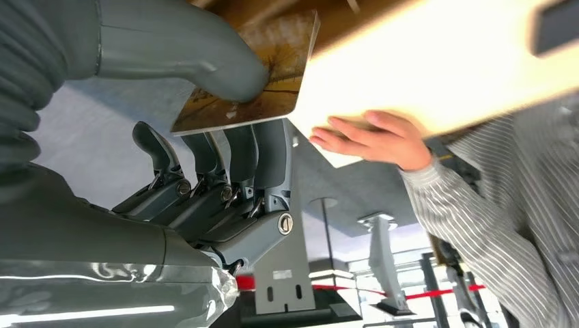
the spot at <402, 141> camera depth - 44.5 centimeters
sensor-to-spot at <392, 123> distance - 42.6 centimeters
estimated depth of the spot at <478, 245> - 54.2 centimeters
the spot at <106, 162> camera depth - 171.2 centimeters
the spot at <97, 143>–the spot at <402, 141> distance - 164.0 centimeters
